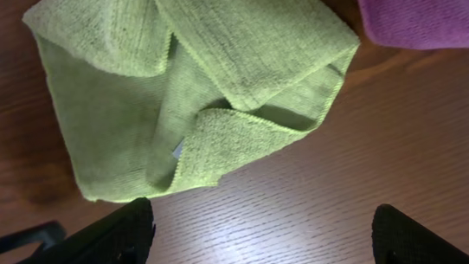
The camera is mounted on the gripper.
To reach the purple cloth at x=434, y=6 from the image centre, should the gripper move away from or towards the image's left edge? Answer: away from
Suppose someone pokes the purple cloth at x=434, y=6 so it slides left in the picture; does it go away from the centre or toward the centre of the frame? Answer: toward the centre
